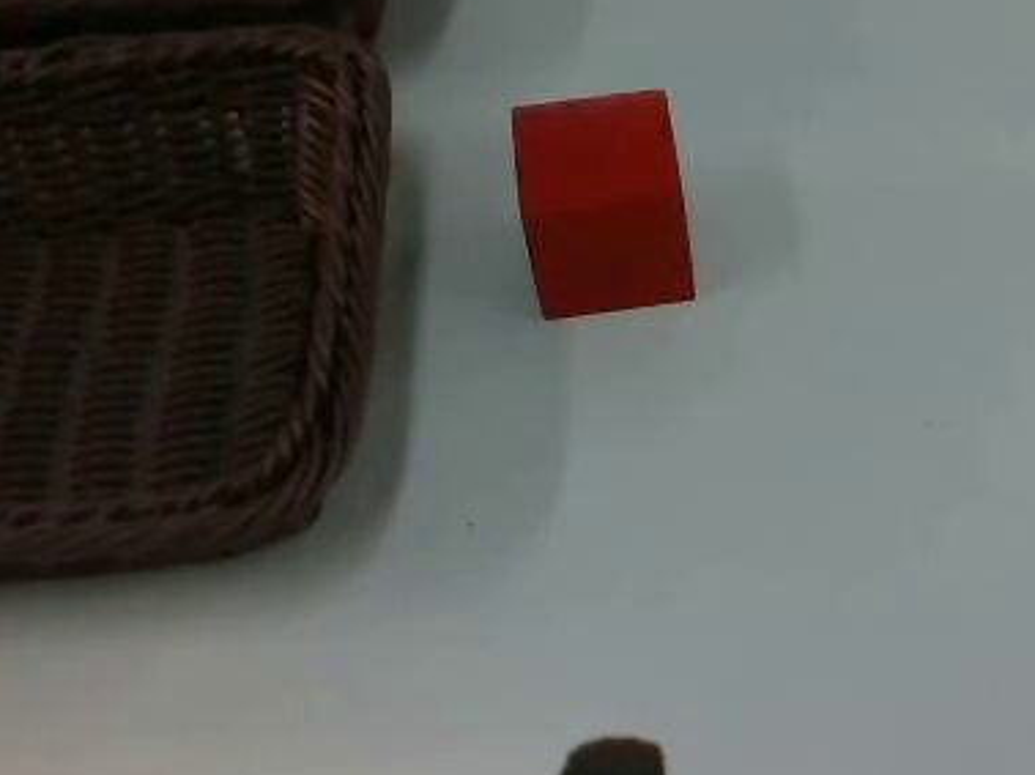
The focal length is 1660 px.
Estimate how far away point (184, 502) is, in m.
0.417
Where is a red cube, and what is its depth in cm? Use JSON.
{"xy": [598, 173], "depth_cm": 49.7}
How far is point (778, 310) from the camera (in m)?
0.526
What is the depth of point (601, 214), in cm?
49.5
